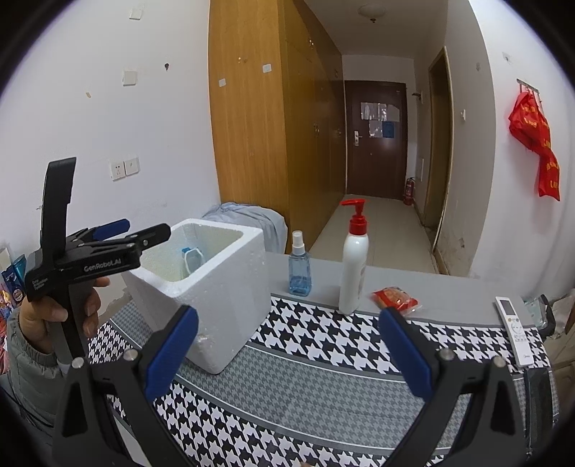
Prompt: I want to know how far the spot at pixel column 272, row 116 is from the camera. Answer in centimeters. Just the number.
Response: 122.5

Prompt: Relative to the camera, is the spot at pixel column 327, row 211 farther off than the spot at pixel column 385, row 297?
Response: yes

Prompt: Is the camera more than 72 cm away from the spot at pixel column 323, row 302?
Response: no

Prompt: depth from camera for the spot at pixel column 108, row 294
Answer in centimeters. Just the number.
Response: 86.8

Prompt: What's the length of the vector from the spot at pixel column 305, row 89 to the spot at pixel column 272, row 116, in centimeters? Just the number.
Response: 54.7

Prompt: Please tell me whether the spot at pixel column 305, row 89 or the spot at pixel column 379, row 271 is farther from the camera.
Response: spot at pixel column 305, row 89

